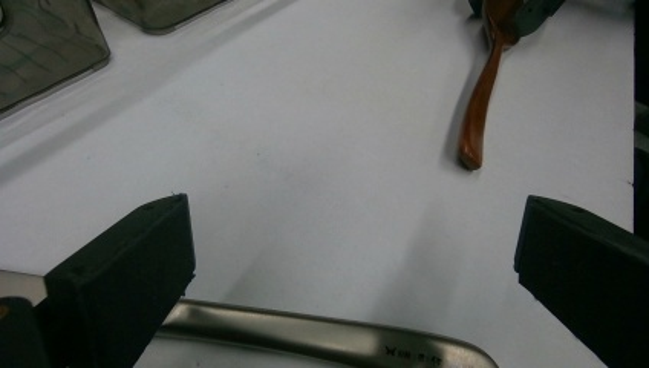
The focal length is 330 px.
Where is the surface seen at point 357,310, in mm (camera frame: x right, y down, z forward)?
(12, 45, 118)

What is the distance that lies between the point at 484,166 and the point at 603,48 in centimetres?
19.7

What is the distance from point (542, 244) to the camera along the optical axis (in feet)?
0.25

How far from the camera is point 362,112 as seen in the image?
178 mm

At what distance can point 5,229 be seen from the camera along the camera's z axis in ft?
0.38

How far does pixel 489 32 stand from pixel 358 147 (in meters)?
0.15

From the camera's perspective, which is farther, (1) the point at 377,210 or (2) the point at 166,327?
(1) the point at 377,210

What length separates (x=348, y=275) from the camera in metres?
0.12

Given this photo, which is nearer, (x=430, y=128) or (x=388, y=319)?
(x=388, y=319)

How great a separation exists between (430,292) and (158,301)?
9.5cm

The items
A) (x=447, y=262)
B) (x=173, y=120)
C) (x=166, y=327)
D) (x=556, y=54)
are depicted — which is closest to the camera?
(x=166, y=327)

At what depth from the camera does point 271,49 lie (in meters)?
0.20

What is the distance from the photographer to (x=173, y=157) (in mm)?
144

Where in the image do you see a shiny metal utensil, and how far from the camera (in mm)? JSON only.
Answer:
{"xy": [322, 341], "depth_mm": 106}

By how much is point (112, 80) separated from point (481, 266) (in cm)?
19.3

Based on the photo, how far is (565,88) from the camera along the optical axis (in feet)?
0.72

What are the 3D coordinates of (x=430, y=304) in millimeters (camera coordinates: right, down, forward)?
(39, 45, 123)

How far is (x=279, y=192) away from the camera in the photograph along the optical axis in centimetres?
14.2
